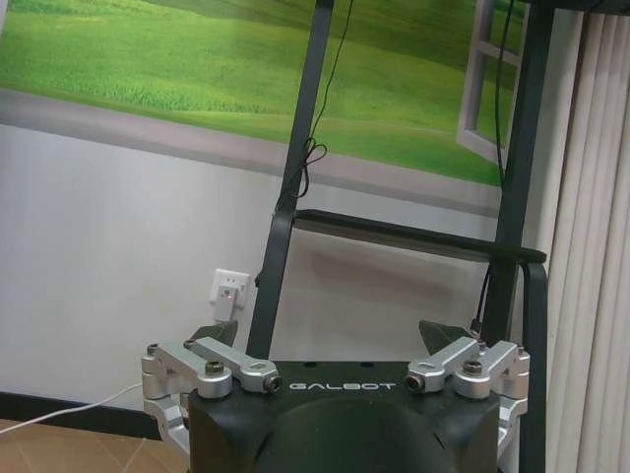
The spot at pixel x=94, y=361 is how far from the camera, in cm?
92.5 centimeters
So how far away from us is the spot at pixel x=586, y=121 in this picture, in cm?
90.3 centimeters
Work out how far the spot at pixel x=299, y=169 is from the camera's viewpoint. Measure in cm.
85.1 centimeters
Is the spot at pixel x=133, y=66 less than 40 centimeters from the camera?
nope
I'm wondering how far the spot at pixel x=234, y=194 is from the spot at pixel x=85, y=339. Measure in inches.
19.7 inches
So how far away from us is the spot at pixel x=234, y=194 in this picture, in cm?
96.2 centimeters
